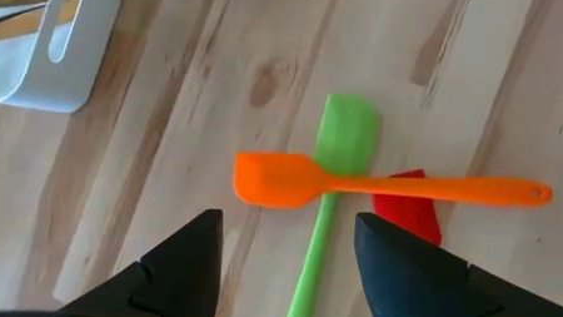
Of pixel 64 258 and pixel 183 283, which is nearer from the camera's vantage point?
pixel 183 283

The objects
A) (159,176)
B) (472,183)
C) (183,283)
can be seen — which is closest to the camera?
(183,283)

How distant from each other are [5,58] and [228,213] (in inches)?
9.65

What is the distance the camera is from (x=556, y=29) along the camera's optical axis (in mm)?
286

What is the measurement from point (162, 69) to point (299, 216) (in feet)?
0.53

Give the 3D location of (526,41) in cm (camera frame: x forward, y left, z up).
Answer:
(28.8, -16.5, 7.9)

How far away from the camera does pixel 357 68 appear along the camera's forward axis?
302 mm

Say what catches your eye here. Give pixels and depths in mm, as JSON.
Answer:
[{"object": "orange spatula", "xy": [383, 184], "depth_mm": 279}]

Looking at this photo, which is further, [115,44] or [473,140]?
[115,44]

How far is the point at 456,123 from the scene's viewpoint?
0.951ft

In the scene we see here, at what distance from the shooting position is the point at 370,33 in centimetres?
30.3

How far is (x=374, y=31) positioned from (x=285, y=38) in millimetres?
65

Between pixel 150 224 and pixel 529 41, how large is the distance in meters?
0.30

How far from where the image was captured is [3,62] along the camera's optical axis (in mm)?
339

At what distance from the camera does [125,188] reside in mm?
321

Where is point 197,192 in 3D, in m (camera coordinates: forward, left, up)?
(0.312, 0.066, -0.026)

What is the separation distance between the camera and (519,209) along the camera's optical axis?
0.28 m

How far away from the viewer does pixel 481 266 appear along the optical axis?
11.01 inches
